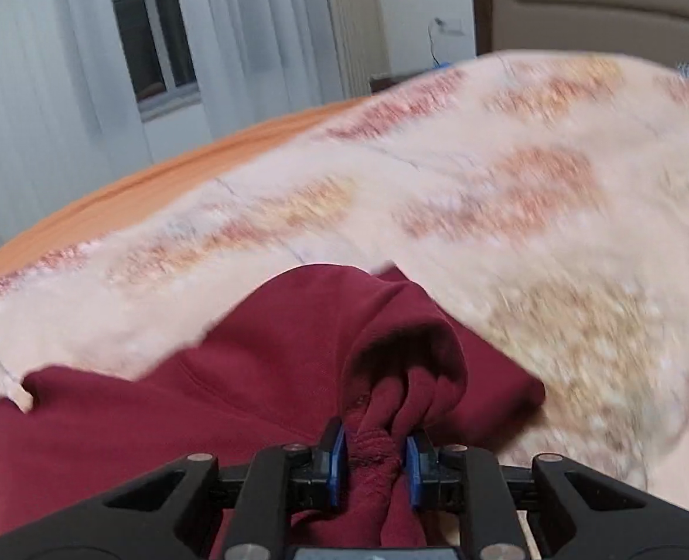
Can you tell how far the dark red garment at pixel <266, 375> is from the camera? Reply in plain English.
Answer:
0.20 meters.
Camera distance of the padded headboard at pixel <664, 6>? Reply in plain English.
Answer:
Close to 0.87 meters.
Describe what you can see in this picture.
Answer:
A black gripper with two jaws is pinching a piece of dark red fabric on a bed with a floral cover, with pale curtains and a window in the background.
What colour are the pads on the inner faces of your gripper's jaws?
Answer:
Blue
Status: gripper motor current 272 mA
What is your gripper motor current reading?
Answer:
The gripper motor current is 272 mA.
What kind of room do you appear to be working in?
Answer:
It looks like a bedroom.
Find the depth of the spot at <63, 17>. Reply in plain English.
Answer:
1.60 meters.
